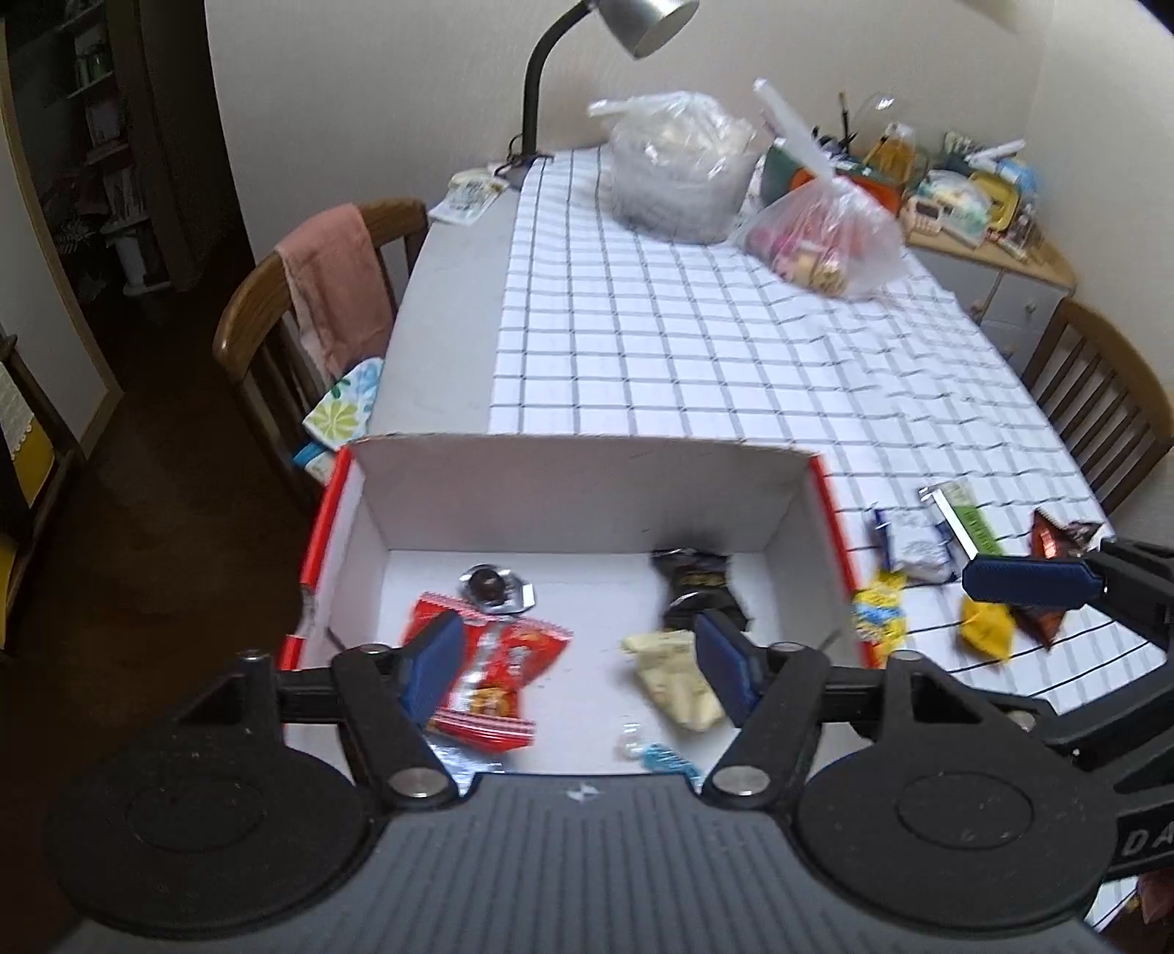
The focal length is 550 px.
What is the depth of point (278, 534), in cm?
122.6
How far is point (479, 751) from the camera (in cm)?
26.7
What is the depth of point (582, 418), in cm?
46.9
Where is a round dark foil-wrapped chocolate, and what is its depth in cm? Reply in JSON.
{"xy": [490, 584], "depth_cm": 35.3}
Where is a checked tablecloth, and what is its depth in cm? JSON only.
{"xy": [698, 346], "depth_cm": 54.6}
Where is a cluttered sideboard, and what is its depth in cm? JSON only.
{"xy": [976, 206], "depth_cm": 76.8}
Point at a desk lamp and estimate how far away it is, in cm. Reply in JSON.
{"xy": [531, 100], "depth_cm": 72.6}
